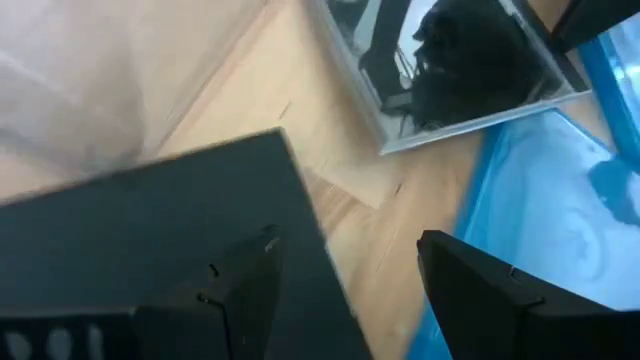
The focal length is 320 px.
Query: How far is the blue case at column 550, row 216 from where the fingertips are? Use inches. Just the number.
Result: 6.4
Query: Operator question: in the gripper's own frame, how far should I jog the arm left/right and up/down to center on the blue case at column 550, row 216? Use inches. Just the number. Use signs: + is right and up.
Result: (5.2, -1.3)
